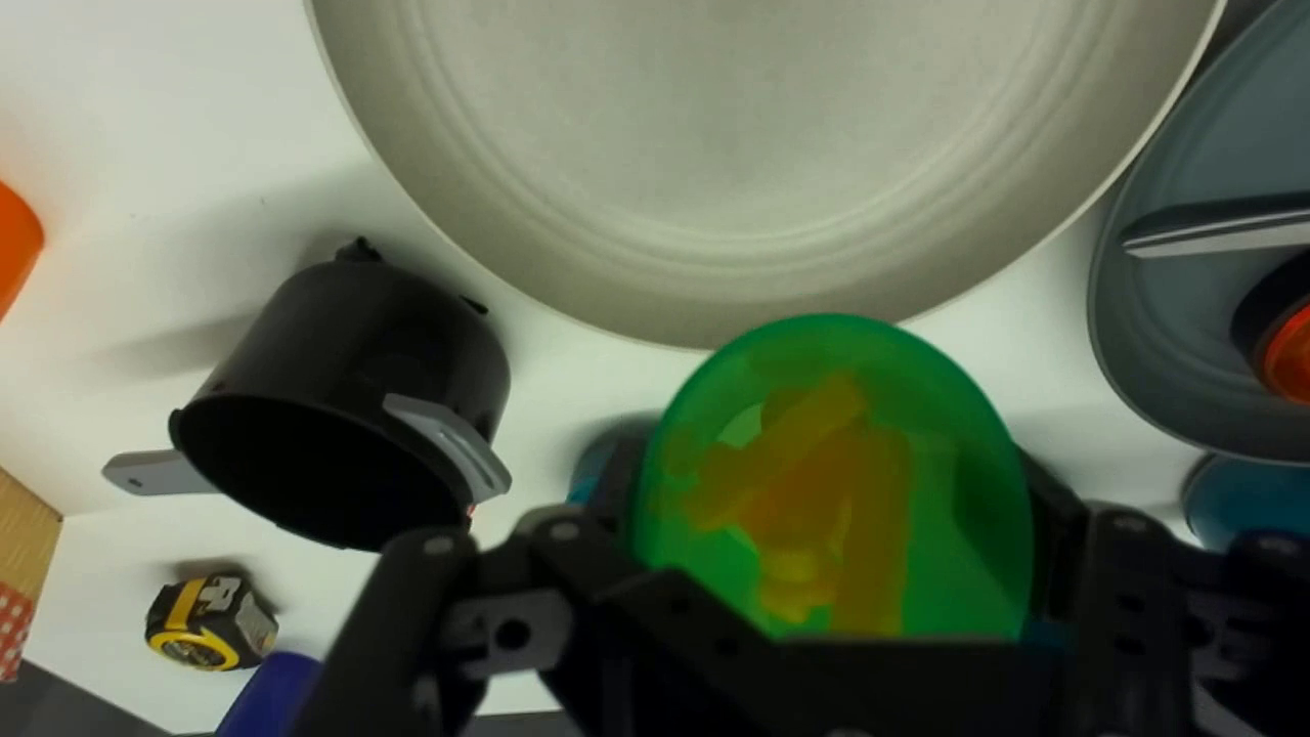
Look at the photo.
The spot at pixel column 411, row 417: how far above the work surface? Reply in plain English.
Relative to the work surface, the height of the spot at pixel column 411, row 417 is 8.7 centimetres.
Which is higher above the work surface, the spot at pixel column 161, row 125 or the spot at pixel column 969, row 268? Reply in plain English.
The one that's higher is the spot at pixel column 969, row 268.
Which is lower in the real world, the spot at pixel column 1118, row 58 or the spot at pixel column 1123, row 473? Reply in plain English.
The one that's lower is the spot at pixel column 1123, row 473.
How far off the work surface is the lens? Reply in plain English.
The camera is 26.4 centimetres above the work surface.
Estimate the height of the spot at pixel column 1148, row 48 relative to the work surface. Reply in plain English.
Relative to the work surface, the height of the spot at pixel column 1148, row 48 is 3.2 centimetres.
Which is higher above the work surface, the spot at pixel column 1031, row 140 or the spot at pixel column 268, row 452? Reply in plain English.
Of the spot at pixel column 1031, row 140 and the spot at pixel column 268, row 452, the spot at pixel column 268, row 452 is higher.
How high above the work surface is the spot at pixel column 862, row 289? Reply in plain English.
The spot at pixel column 862, row 289 is 2.4 centimetres above the work surface.
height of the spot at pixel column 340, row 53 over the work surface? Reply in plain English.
Measured up from the work surface, the spot at pixel column 340, row 53 is at 3.0 centimetres.
